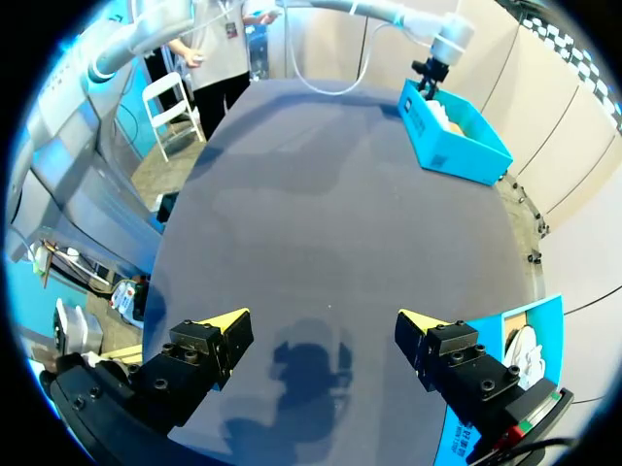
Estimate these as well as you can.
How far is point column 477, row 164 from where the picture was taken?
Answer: approximately 44.0 cm
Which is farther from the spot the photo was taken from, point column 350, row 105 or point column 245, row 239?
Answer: point column 350, row 105
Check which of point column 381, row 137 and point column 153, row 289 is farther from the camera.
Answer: point column 381, row 137
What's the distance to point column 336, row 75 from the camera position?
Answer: approximately 153.5 cm
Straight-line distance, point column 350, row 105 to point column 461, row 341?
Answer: approximately 78.1 cm
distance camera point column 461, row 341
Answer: approximately 6.5 cm
